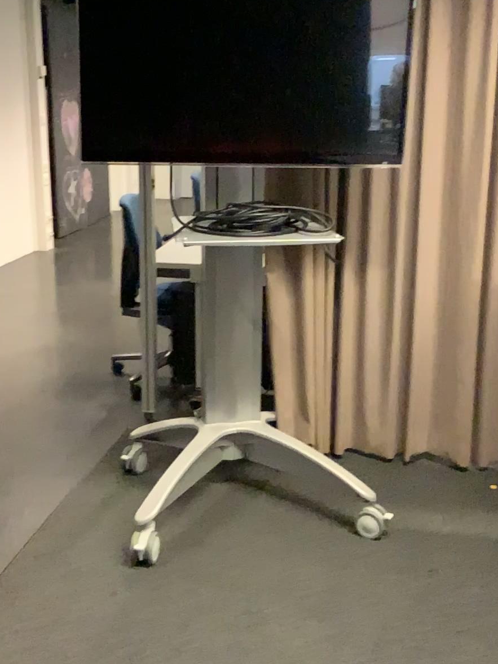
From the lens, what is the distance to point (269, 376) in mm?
3542

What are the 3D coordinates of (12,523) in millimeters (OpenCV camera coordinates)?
(-806, 653, 3096)

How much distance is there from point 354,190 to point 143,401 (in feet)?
3.84

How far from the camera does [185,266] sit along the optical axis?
3.18 metres

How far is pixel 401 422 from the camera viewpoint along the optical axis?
11.8 ft

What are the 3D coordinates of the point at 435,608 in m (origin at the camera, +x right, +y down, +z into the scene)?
(0.54, 0.81, 2.65)

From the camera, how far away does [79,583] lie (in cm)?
276

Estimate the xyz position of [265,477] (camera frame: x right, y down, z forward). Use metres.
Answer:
(0.06, 0.55, 3.41)

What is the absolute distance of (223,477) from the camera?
3487mm

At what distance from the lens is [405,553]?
2.94m

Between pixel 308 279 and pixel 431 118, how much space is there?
0.75 metres

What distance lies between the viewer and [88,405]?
166 inches

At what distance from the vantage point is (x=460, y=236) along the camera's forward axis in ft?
11.0

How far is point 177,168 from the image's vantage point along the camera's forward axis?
3.15 m
